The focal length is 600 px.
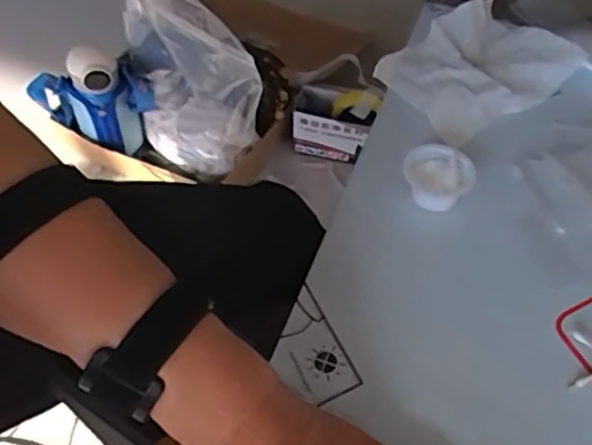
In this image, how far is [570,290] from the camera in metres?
0.40

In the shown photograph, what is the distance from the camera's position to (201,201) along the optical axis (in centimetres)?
44.3

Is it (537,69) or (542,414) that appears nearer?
(542,414)

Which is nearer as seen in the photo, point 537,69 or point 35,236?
point 35,236

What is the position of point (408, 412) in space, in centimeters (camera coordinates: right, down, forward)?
(7.0, 11.6, 36.2)

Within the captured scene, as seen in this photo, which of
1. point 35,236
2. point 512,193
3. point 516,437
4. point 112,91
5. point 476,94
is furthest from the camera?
point 112,91

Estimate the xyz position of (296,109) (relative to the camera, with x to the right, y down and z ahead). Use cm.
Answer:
(0.6, -19.6, 105.9)

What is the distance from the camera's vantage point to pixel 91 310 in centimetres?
29.7

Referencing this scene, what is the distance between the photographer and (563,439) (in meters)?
0.35

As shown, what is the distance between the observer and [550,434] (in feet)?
1.14

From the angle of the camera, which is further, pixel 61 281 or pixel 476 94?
pixel 476 94

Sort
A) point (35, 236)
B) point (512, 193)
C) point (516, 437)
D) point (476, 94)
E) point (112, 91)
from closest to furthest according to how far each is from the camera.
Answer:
point (35, 236), point (516, 437), point (512, 193), point (476, 94), point (112, 91)

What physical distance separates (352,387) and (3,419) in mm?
201

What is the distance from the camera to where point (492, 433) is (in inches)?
13.82

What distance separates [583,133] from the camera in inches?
19.71

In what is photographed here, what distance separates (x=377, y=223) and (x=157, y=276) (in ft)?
0.63

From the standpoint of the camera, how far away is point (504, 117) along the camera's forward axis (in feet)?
1.68

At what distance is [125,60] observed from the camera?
1.00 meters

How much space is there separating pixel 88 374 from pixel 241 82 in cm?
63.9

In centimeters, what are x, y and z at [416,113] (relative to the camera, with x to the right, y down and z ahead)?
(10.7, -9.6, 51.8)

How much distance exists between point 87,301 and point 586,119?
0.44 meters

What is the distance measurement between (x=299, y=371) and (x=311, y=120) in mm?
735

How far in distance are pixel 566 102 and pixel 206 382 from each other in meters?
0.43
